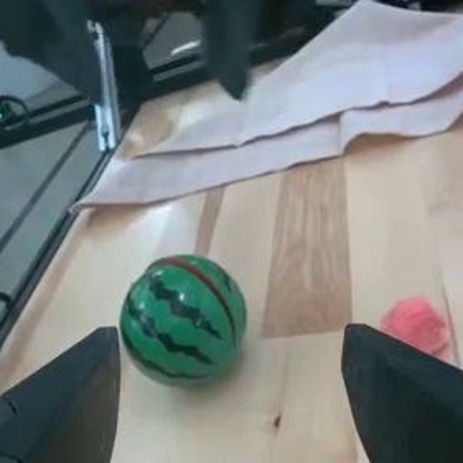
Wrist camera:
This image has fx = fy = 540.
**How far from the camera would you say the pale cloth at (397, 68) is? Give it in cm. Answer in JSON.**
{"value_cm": 43.3}

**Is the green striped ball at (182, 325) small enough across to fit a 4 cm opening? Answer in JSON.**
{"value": false}

